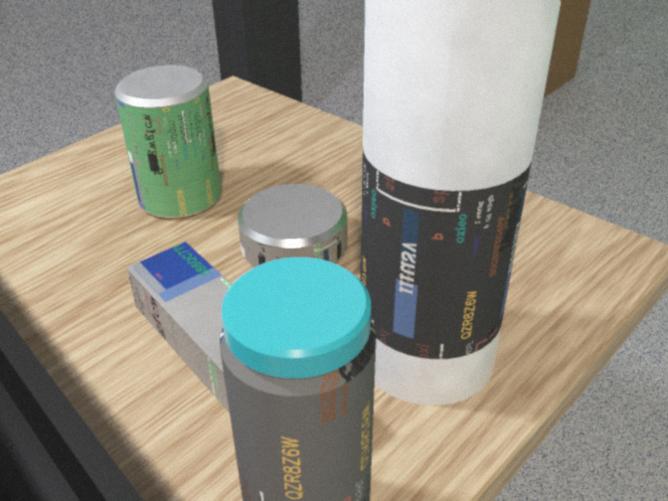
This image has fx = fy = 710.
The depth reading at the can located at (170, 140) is 55.1 cm.
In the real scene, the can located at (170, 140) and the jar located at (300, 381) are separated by 33.3 cm, point to point.
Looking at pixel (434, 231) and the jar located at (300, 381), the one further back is pixel (434, 231).
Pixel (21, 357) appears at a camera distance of 36.6 cm.
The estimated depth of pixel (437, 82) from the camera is 31.1 cm.
